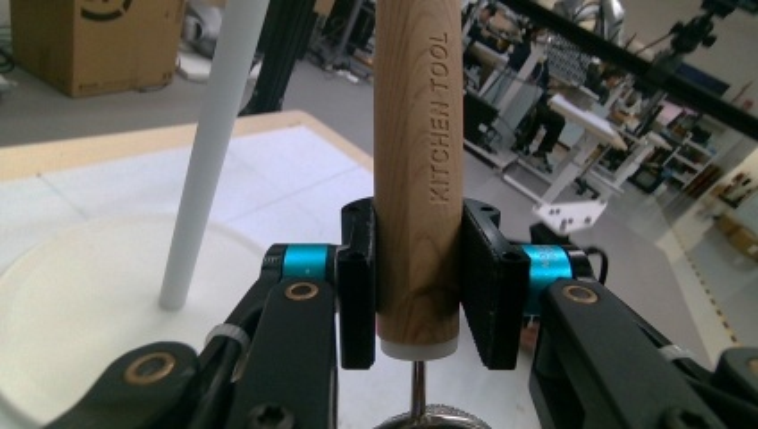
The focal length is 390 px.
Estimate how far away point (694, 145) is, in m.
5.005
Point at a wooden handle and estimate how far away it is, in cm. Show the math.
Position in the image: (419, 58)
Edge pixels: (376, 180), (460, 180)
Apparent span = 460 - 376 = 84 px
Real span ≈ 1.7 cm
Distance = focal length · real span / apparent span = 390 · 1.7 / 84 = 7.9 cm
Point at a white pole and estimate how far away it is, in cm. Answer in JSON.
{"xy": [199, 202], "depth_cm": 25.6}
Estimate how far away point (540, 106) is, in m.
3.366
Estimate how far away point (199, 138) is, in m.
0.235
